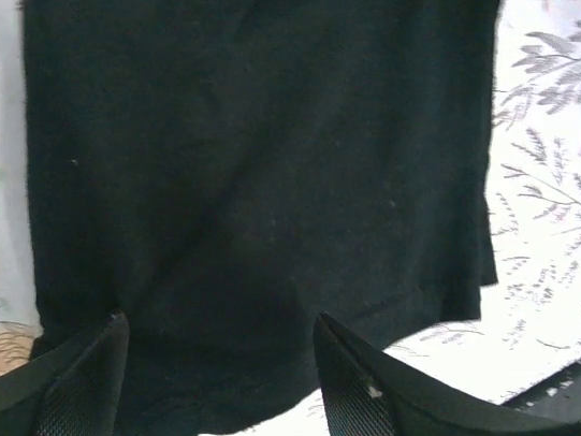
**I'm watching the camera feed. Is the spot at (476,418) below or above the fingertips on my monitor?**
The spot at (476,418) appears below the fingertips in the image.

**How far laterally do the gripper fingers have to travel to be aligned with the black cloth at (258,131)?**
Just about 12 mm to the right.

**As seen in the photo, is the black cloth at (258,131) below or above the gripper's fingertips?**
The black cloth at (258,131) appears above the gripper's fingertips in the photo.

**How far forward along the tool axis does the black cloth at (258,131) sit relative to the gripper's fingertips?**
Still 49 mm.

